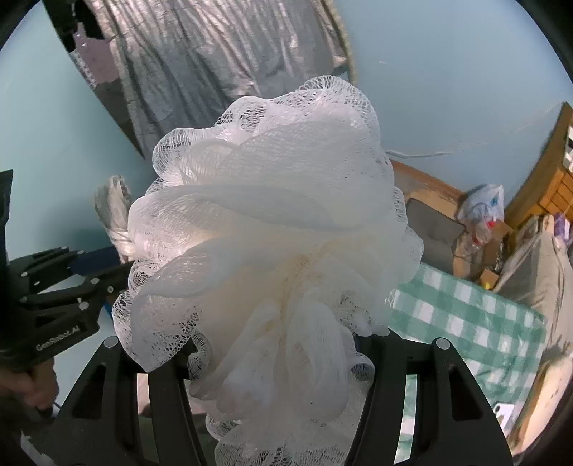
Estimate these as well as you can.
Can you estimate how far the spot at pixel <332, 180> is from the spot at pixel <347, 288>?
(1) 0.4 inches
(2) 0.7 inches
(3) 1.4 inches
(4) 0.2 inches

(3)

What distance is the spot at pixel <198, 54> from the camera at?
(1) 21.3 inches
(2) 47.6 inches
(3) 31.8 inches
(4) 14.3 inches

(4)

Estimate how far the spot at pixel <198, 54> lies from the spot at pixel <323, 332> in the physical scene.
(1) 11.0 inches
(2) 22.3 inches
(3) 45.2 inches
(4) 5.4 inches

(2)

how far away is the spot at pixel <423, 224> from the spot at pixel <135, 379>
(1) 77.8 inches
(2) 38.2 inches

(2)

camera to the spot at pixel <347, 288> distance pls
(1) 1.7 inches
(2) 7.7 inches
(3) 4.6 inches
(4) 2.8 inches

(4)

Is the camera closer to the spot at pixel <332, 180> than to the spot at pixel <423, 224>?
(1) No
(2) Yes

(2)

How far is the spot at pixel <135, 379> from where the picture was taken?
(1) 1.1 inches
(2) 2.1 inches

(2)

